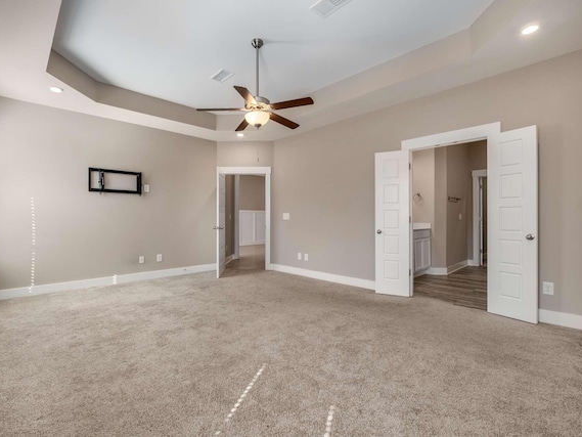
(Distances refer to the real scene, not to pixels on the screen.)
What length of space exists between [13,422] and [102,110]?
4.13 metres

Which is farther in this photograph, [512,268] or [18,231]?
[18,231]

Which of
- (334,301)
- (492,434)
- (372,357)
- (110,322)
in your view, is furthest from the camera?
(334,301)

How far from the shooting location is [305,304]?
3705mm

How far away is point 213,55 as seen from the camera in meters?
3.43

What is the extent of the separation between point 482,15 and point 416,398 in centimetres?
337

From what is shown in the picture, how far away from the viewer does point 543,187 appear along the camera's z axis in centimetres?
311

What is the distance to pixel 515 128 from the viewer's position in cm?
327

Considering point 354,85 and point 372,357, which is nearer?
point 372,357

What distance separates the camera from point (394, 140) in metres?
4.28

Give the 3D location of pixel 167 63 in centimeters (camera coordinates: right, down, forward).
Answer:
(-157, -196, 360)

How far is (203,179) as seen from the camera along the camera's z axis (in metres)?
5.88

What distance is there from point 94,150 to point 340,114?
398 centimetres

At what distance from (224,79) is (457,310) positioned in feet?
14.0

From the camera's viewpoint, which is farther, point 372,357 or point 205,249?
point 205,249

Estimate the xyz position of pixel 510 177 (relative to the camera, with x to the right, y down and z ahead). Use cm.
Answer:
(243, -45, 325)

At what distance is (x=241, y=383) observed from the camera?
193 centimetres

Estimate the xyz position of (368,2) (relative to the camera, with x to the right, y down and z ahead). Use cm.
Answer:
(70, -194, 260)

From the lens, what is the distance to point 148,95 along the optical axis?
4539 mm

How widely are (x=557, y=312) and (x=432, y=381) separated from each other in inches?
81.0

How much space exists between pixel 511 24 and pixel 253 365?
11.6 feet

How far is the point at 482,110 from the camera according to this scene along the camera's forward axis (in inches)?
138

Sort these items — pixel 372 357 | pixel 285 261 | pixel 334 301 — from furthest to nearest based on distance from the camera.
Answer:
pixel 285 261 → pixel 334 301 → pixel 372 357
